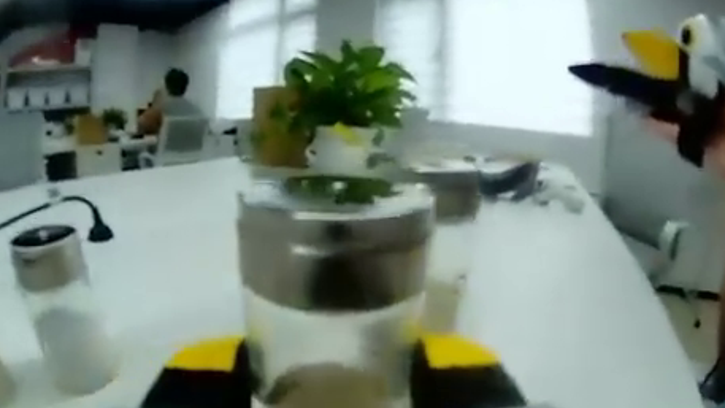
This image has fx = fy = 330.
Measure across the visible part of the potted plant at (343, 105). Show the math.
True size ≈ 33.4 cm
Edges: (286, 68), (385, 132)
Size in the image = sqrt((385 - 286)^2 + (132 - 68)^2) = 118 px
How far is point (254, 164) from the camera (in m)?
1.049
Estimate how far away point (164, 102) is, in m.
2.387
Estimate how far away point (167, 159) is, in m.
2.318
